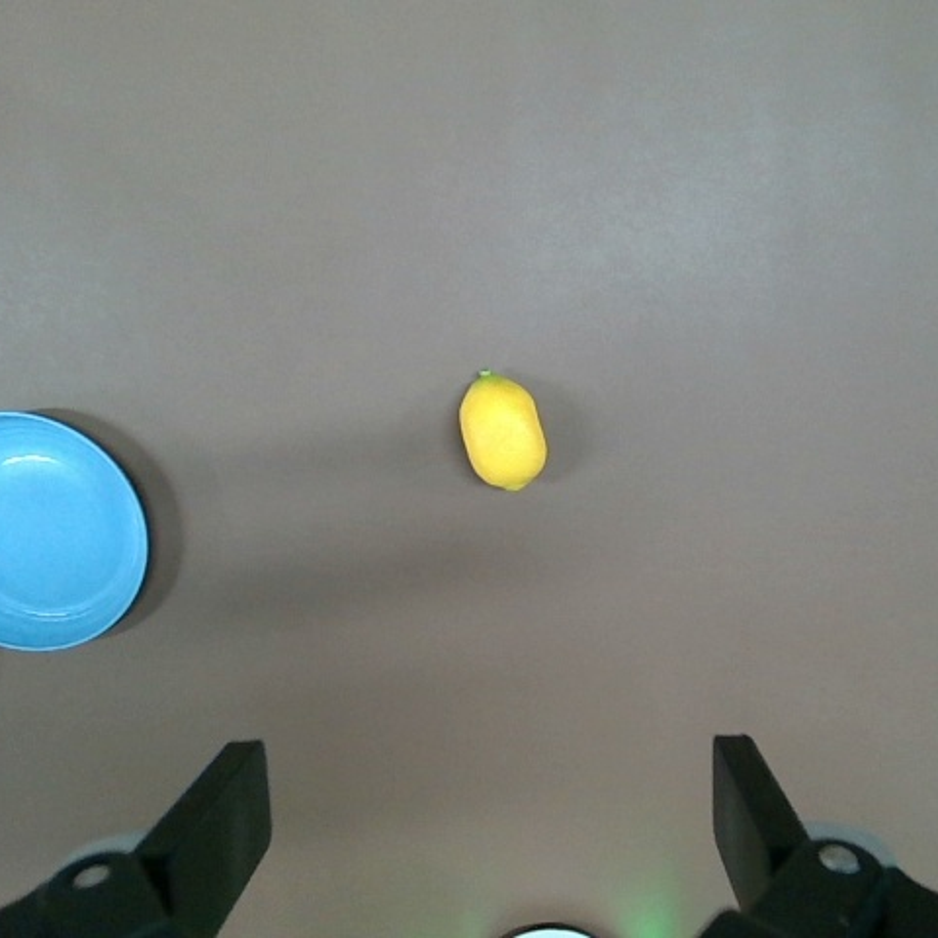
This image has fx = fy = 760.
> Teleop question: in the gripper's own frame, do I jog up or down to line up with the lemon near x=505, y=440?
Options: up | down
up
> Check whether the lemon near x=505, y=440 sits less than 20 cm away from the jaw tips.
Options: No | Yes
No
